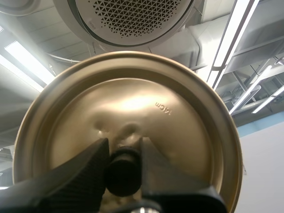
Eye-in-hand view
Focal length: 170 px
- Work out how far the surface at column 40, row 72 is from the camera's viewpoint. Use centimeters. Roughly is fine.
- 174 centimeters
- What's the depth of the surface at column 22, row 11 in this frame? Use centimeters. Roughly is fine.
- 128 centimeters
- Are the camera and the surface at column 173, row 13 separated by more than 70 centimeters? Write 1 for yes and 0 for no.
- 1
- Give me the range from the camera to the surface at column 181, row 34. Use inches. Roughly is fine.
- 82 inches
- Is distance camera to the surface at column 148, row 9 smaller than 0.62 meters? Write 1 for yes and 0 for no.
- 0
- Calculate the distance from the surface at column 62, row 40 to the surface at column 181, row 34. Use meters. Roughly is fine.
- 1.44 meters
